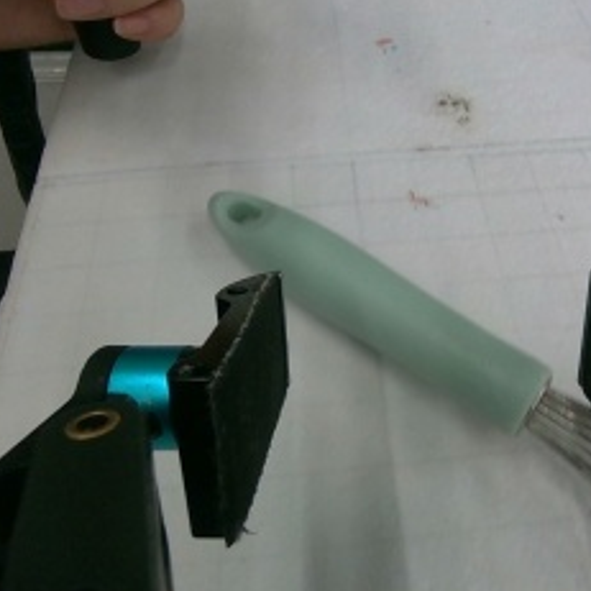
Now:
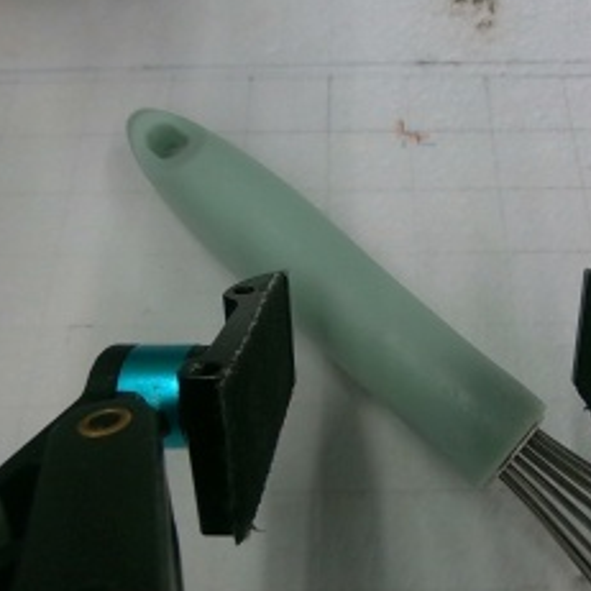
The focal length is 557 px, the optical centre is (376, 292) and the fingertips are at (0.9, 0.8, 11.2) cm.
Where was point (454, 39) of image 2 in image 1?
[442, 131]
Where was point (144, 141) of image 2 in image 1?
[225, 214]
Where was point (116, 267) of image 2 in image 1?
[204, 311]
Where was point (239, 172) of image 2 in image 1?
[302, 231]
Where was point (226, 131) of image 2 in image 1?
[283, 205]
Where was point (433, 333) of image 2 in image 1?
[462, 327]
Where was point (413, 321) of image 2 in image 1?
[448, 322]
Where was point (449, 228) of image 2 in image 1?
[458, 265]
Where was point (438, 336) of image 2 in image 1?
[466, 328]
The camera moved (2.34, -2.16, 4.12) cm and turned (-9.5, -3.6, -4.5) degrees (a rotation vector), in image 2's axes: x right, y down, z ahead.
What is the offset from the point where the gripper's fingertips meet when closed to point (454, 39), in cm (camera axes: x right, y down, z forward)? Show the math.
In image 1: (442, 131)
Lens distortion: small
Corrected for the turn = (442, 131) rotated by (9.5, 3.6, 4.5) degrees = (501, 30)
Disparity in x = 501 − 454 = 47 px
Pixels from centre = 501 − 376 = 125 px
Depth = (focal length × move right − pixels from centre × move ahead) ÷ disparity = (557 × 2.34 − 125 × 4.12) ÷ 47 = (1303.38 − 515) ÷ 47 = 788.38 ÷ 47 = 16.8 cm
Right of the camera = (x − centre x) × depth ÷ focal length = (454 − 376) × 16.8 ÷ 557 = 2.4 cm
Down from the camera = (y − centre y) × depth ÷ focal length = (39 − 292) × 16.8 ÷ 557 = -7.6 cm
From the fingertips = (right, down, depth) − fingertips = (2.4, -7.6, 16.8) − (0.9, 0.8, 11.2) = (1.5, -8.4, 5.6) cm
Between the fingers? no
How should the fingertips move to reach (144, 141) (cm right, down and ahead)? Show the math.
In image 1: (225, 214)
Lens distortion: small
Corrected for the turn = (225, 214) rotated by (9.5, 3.6, 4.5) degrees = (267, 108)
Disparity in x = 267 − 144 = 123 px
Pixels from centre = 267 − 376 = -109 px
Depth = (focal length × move right − pixels from centre × move ahead) ÷ disparity = (557 × 2.34 − (-109) × 4.12) ÷ 123 = (1303.38 − (-449.08)) ÷ 123 = 1752.46 ÷ 123 = 14.2 cm
Right of the camera = (x − centre x) × depth ÷ focal length = (144 − 376) × 14.2 ÷ 557 = -5.9 cm
Down from the camera = (y − centre y) × depth ÷ focal length = (141 − 292) × 14.2 ÷ 557 = -3.8 cm
From the fingertips = (right, down, depth) − fingertips = (-5.9, -3.8, 14.2) − (0.9, 0.8, 11.2) = (-6.8, -4.6, 3.0) cm
Between the fingers? no
